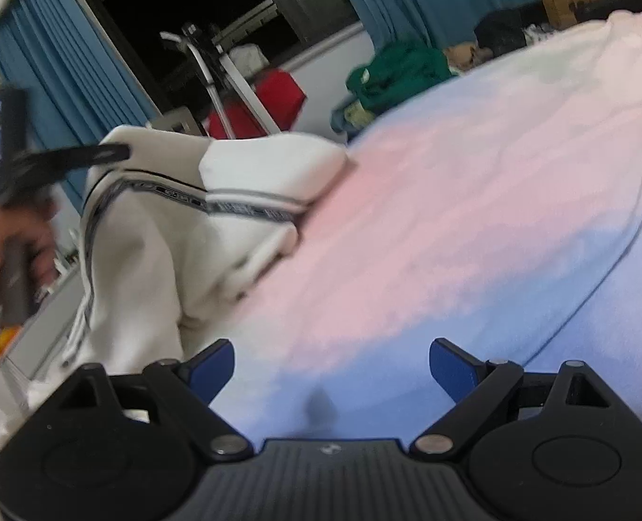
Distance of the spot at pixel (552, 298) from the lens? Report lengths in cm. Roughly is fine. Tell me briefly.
17 cm from the camera.
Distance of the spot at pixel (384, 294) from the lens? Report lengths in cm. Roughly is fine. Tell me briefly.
26 cm from the camera.
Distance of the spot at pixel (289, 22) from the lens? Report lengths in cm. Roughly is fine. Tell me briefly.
157 cm from the camera.
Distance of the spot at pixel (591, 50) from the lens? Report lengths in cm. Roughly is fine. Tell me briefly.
35 cm from the camera.
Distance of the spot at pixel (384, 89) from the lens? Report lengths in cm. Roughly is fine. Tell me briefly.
119 cm from the camera.
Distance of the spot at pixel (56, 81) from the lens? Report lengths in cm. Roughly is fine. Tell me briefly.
150 cm from the camera.
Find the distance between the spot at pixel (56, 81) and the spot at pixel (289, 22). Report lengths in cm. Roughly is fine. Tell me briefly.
roughly 149 cm
